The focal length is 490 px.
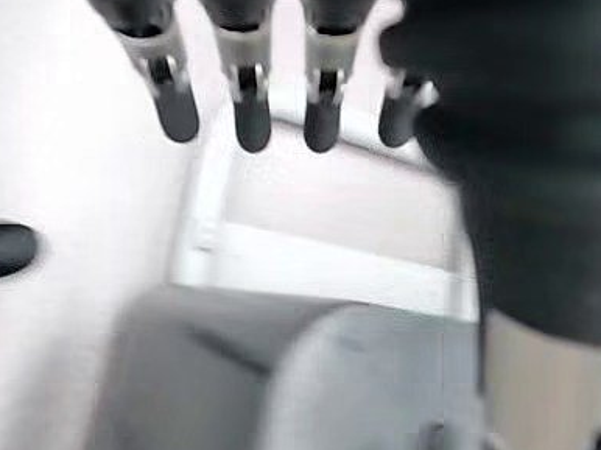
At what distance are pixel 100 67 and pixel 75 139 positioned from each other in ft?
0.31

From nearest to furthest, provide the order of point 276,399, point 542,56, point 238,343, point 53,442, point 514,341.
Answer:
point 542,56
point 514,341
point 276,399
point 238,343
point 53,442

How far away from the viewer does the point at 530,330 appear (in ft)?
0.23

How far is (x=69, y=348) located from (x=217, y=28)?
0.52 metres

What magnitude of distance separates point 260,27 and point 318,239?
535mm

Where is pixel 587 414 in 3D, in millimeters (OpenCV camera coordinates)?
(46, 30, 73)

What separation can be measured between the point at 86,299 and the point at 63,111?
0.22m

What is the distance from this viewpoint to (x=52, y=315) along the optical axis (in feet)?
1.81

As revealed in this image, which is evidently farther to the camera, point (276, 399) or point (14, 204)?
point (14, 204)

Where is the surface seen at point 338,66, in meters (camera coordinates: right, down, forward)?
(0.012, -0.048, 0.156)

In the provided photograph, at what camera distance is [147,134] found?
2.040ft

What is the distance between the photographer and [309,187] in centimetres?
67.2

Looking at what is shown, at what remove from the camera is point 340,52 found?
14.9 cm

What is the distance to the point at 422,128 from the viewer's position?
0.07 metres

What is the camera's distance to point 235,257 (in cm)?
61.7

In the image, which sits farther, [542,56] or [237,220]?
[237,220]

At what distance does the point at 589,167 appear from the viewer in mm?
53

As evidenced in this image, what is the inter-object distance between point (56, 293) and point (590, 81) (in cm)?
60.4

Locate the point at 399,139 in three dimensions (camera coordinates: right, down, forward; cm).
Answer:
(3.1, -2.6, 15.8)

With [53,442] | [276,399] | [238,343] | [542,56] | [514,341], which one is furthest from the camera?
[53,442]

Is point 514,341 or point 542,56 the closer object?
point 542,56

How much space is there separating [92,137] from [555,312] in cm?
61.3

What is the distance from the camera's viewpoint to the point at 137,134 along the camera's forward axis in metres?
0.62
